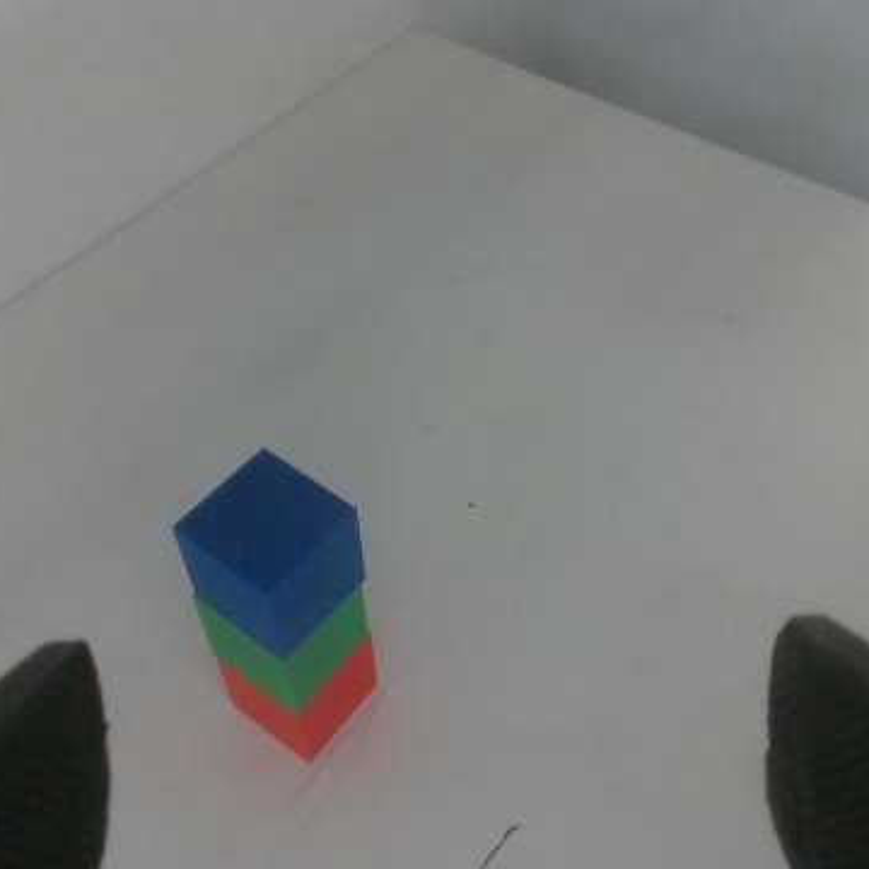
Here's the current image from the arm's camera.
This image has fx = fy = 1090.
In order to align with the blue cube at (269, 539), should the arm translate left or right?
left

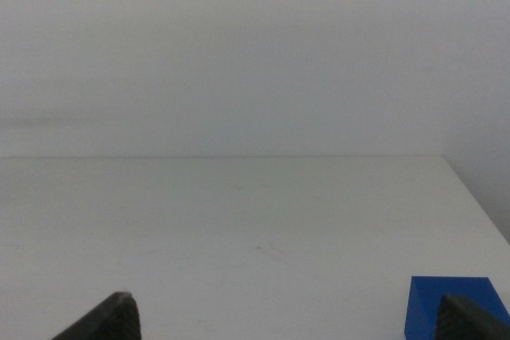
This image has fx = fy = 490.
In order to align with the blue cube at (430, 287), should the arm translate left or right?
right

